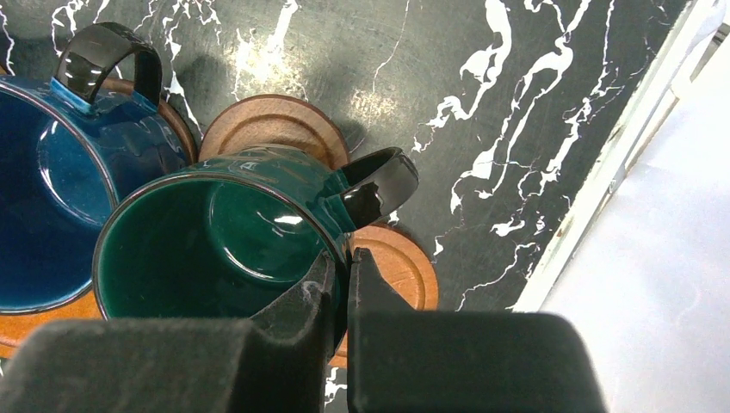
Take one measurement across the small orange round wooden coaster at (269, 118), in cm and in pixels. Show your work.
Actual size ≈ 7.5 cm
Opposite edges: (210, 125), (341, 134)
Apparent size = √((341 - 210)² + (134 - 125)²) = 131 px
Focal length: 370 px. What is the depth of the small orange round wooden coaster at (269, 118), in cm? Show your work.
Distance from the camera = focal length · actual size / apparent size = 370 · 7.5 / 131 = 21.2 cm
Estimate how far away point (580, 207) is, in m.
0.26
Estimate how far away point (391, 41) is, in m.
0.21
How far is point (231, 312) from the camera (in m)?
0.16
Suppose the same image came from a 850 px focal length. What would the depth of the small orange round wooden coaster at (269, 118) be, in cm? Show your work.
Distance from the camera = focal length · actual size / apparent size = 850 · 7.5 / 131 = 48.7 cm
